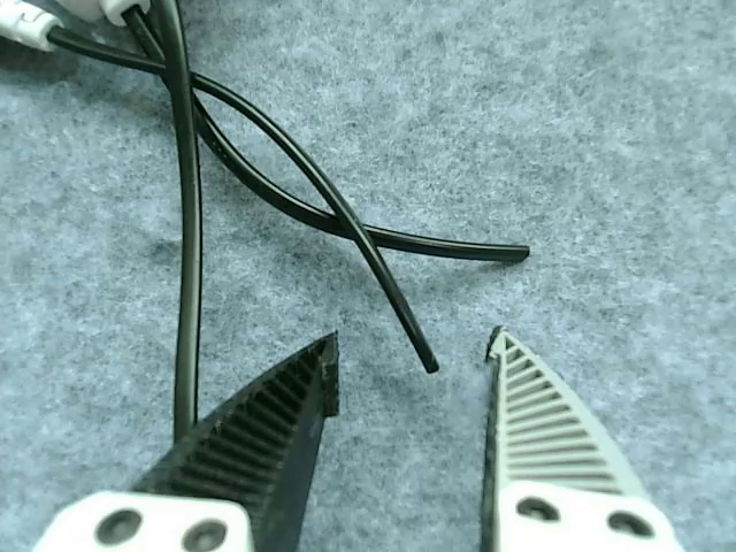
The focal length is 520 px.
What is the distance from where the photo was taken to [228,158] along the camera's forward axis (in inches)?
4.96

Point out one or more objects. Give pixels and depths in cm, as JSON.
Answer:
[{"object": "desk", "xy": [598, 138], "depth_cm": 12.9}]

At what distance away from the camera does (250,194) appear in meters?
0.132

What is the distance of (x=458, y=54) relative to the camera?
12.9cm

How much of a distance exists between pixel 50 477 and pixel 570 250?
0.460 ft

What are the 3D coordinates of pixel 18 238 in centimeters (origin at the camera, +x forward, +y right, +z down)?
(13.2, -8.9, -0.9)

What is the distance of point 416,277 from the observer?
129 mm

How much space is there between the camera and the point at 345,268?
5.10 inches

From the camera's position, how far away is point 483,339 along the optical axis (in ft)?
0.421

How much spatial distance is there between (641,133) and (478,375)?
72 mm

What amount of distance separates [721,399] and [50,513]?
167 mm

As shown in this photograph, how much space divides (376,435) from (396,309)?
33mm

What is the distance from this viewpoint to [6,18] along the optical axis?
125 millimetres

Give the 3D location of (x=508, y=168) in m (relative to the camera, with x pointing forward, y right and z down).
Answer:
(0.129, 0.035, -0.027)

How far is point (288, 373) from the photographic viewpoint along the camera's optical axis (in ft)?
0.357
